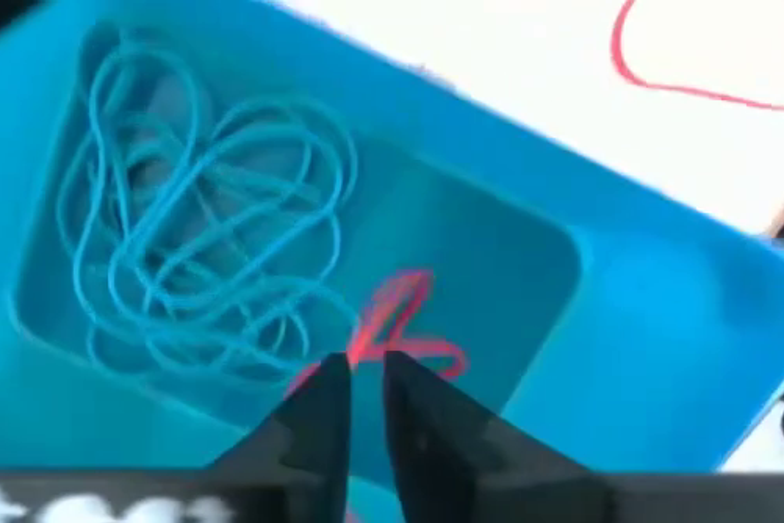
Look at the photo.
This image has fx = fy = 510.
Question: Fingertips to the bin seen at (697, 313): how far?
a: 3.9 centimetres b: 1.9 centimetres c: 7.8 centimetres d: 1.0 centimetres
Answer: c

